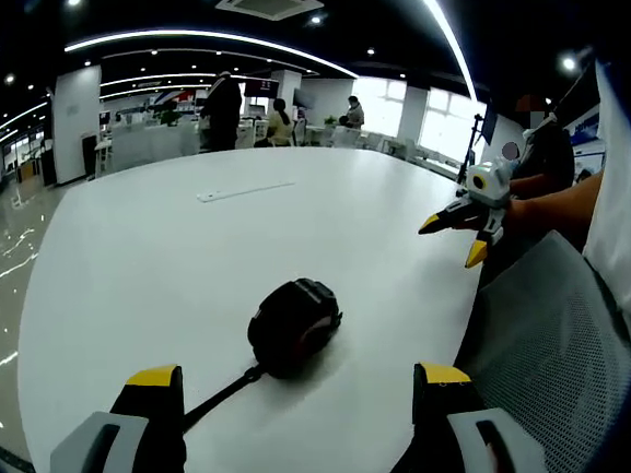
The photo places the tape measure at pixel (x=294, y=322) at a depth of 0.176 meters.
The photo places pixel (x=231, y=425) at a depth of 0.141 meters.
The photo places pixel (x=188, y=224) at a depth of 0.411 meters.
